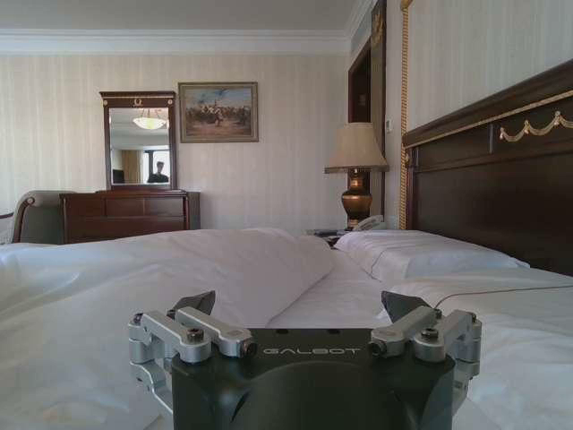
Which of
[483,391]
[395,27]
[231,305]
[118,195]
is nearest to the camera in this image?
[483,391]

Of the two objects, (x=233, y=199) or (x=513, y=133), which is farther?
(x=233, y=199)

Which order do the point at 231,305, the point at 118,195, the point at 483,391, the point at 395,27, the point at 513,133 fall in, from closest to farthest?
the point at 483,391, the point at 231,305, the point at 513,133, the point at 395,27, the point at 118,195

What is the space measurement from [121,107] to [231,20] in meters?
1.35

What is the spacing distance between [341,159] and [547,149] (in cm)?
136.5

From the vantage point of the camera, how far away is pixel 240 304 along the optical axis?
2.077 feet

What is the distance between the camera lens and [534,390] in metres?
0.38

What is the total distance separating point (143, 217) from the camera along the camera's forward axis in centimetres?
308.6

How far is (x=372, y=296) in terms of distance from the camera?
0.99m

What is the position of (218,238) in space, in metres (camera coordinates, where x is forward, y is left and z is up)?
(0.676, 0.123, -0.041)

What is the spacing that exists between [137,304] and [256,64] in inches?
133.47

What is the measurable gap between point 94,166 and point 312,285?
3218 mm

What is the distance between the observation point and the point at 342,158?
222.5cm

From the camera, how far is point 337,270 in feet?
4.20

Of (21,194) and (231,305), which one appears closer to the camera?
(231,305)

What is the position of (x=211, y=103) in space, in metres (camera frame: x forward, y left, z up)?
(3.472, 0.697, 1.130)

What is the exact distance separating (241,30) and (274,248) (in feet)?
10.60

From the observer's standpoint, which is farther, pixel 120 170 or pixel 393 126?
pixel 120 170

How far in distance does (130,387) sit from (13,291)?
0.787 feet

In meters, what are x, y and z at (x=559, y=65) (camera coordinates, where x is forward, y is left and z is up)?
(0.864, -0.687, 0.376)

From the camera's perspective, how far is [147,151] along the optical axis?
3474mm

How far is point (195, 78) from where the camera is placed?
346.1cm

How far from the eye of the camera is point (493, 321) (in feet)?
1.65
